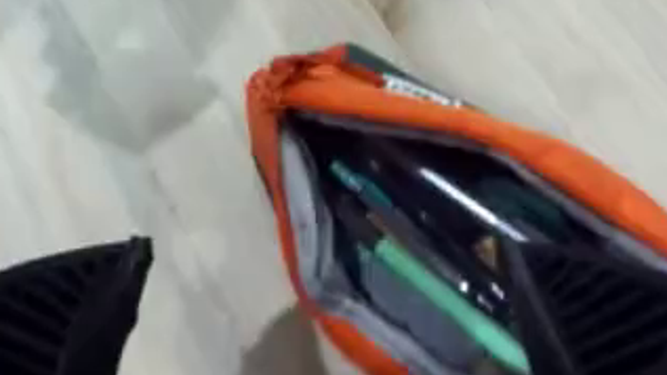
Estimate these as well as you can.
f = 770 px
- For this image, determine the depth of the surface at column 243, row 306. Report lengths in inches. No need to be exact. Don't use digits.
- fourteen inches
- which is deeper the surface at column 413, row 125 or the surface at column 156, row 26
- the surface at column 156, row 26
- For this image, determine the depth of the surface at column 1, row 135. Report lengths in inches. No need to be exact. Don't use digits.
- sixteen inches
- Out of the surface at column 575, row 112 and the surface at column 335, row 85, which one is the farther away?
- the surface at column 575, row 112
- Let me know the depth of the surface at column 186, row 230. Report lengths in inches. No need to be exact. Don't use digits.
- fifteen inches
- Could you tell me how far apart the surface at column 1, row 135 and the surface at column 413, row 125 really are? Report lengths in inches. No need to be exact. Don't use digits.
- ten inches
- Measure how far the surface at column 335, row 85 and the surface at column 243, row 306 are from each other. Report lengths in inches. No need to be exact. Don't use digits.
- five inches
